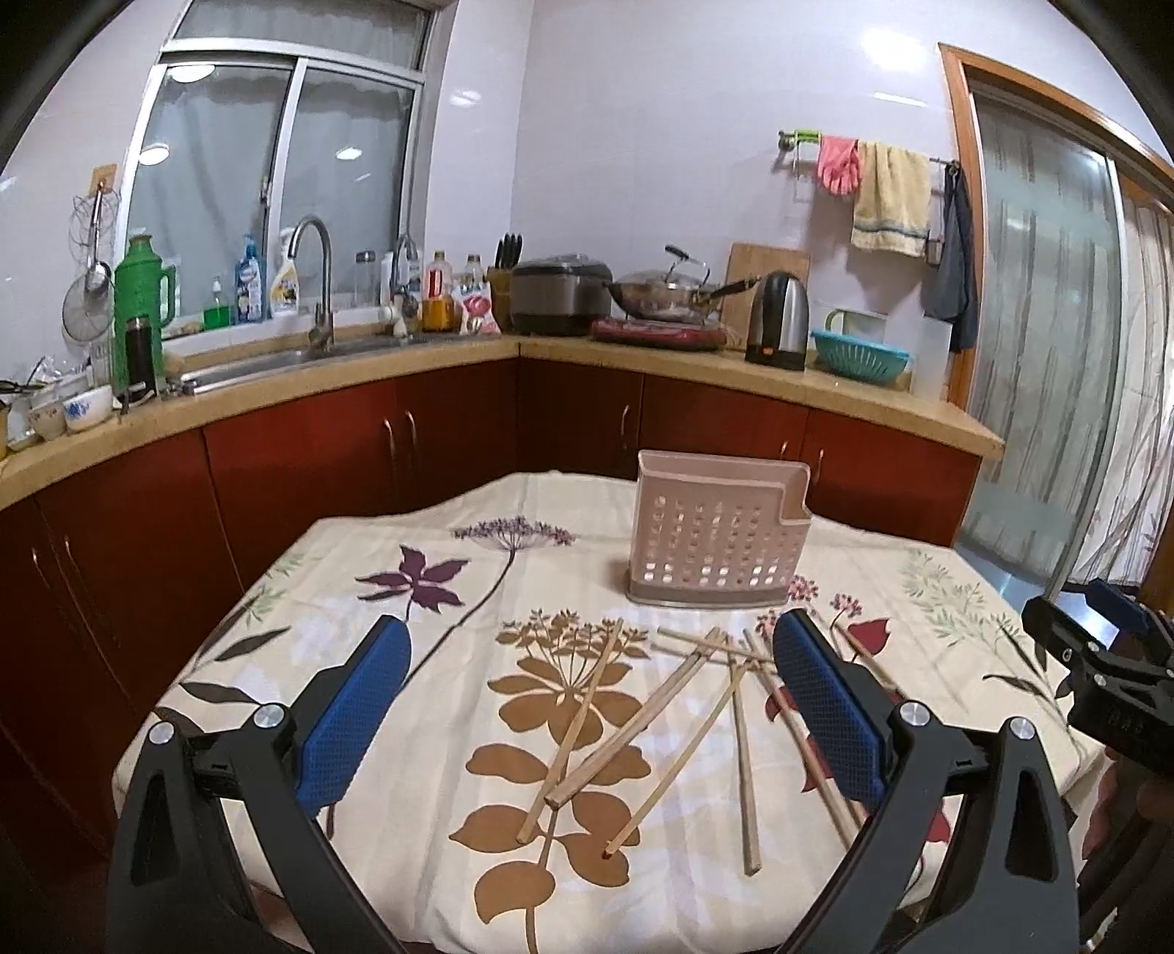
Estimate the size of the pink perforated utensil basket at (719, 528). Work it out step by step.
True size ≈ 15.7 cm
Edge pixels: (714, 606), (726, 457)
Size in pixels = √((726 − 714)² + (606 − 457)²) = 149 px
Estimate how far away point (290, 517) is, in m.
0.685
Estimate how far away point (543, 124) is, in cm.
138.6
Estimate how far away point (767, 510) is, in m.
0.408
